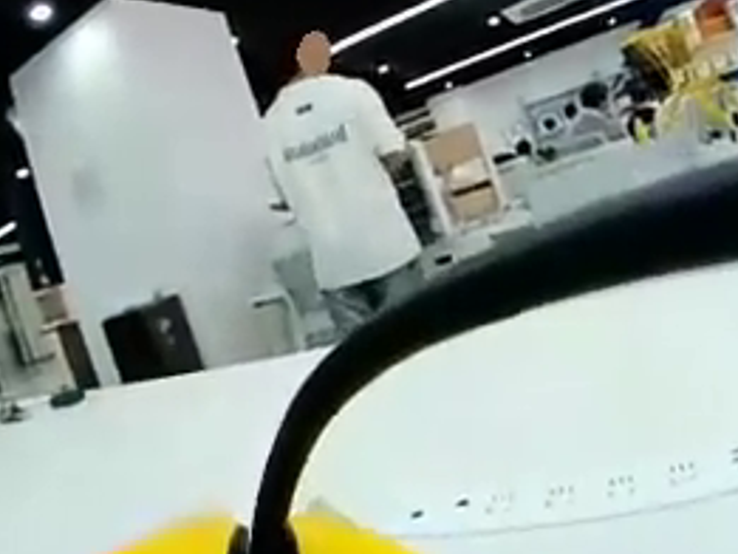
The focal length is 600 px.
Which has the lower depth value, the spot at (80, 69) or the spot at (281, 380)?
The spot at (281, 380).

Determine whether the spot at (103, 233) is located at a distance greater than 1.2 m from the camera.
yep

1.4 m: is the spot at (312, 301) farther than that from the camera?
yep

